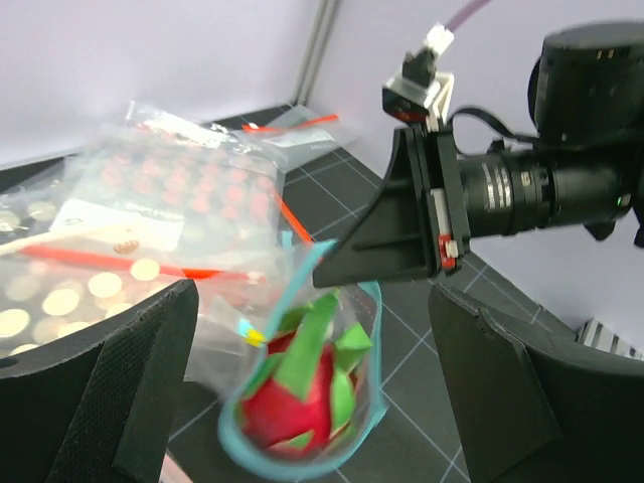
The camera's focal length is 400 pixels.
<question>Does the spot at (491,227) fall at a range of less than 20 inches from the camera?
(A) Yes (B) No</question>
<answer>(A) Yes</answer>
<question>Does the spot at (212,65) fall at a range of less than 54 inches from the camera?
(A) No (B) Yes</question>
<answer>(B) Yes</answer>
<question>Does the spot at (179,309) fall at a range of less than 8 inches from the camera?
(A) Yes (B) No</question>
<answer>(A) Yes</answer>
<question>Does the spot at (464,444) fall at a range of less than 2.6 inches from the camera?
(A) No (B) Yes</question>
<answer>(A) No</answer>
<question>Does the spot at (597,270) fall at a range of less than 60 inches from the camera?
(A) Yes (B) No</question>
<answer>(A) Yes</answer>
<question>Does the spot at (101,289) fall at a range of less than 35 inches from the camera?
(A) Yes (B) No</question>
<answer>(A) Yes</answer>
